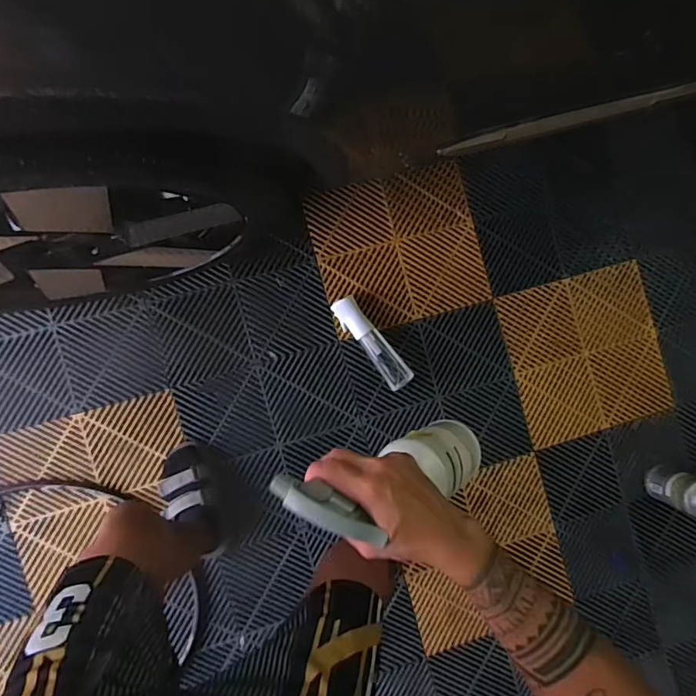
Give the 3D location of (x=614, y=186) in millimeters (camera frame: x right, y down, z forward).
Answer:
(709, -429, 1253)

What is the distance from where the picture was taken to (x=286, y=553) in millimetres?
1203

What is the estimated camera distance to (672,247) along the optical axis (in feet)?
4.344

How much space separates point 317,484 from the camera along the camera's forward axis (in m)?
0.402

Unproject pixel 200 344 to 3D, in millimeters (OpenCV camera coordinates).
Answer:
(-353, -8, 1190)

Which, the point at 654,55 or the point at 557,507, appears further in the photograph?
the point at 557,507

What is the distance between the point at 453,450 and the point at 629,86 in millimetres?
957

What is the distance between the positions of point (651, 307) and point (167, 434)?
4.282 feet

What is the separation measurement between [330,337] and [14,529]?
84.8cm

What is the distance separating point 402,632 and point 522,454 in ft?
1.777

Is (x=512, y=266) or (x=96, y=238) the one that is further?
(x=512, y=266)

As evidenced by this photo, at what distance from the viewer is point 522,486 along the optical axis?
1.256 m

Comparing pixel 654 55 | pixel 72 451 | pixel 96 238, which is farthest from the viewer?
pixel 72 451

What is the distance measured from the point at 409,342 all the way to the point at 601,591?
2.795 ft

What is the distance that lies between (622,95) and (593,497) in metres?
0.979

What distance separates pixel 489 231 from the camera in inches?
49.10

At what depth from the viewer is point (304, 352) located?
3.949 ft

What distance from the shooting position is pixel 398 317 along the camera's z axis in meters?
1.227

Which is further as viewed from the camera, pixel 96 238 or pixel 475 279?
pixel 475 279

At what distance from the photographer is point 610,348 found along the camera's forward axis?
1.278 meters

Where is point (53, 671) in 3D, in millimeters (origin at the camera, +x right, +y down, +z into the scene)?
(-275, 302, 474)

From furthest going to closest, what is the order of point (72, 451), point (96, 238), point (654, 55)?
1. point (72, 451)
2. point (654, 55)
3. point (96, 238)

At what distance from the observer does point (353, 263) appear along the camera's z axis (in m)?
1.222
